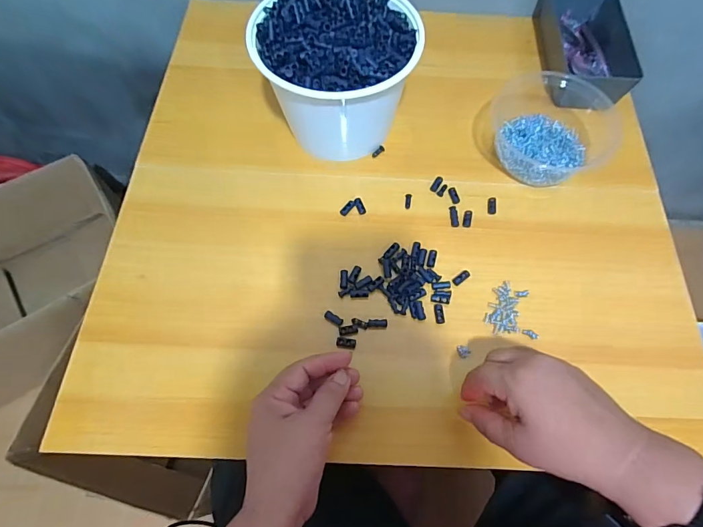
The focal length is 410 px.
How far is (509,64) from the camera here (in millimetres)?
551

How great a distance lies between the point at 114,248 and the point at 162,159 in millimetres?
121

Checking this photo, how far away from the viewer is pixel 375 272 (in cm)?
41.4

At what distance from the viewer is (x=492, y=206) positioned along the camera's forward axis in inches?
17.64

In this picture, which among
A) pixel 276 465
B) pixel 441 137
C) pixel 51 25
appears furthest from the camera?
pixel 51 25

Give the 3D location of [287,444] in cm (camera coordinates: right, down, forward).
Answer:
(-4.4, 12.6, 28.3)

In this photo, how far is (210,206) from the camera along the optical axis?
46.5 cm

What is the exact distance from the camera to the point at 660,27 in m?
0.597

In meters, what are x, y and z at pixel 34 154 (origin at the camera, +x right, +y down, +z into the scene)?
(-0.706, -0.241, 0.977)

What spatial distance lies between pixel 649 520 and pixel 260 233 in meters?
0.395

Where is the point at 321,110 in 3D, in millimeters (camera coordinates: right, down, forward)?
(-32, -167, 461)

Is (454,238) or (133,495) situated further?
(133,495)

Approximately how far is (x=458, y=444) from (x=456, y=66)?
459 mm

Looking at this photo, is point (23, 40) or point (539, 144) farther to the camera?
point (23, 40)

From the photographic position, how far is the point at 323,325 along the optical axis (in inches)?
15.41

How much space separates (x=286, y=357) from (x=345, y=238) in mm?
137

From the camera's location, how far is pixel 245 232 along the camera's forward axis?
450 mm

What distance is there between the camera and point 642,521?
8.81 inches

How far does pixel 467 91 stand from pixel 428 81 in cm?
5.2

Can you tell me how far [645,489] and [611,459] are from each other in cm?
2.1

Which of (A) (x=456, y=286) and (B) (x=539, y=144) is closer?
(A) (x=456, y=286)

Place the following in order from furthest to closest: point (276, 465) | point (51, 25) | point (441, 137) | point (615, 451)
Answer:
point (51, 25) > point (441, 137) > point (276, 465) > point (615, 451)

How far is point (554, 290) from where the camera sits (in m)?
0.410
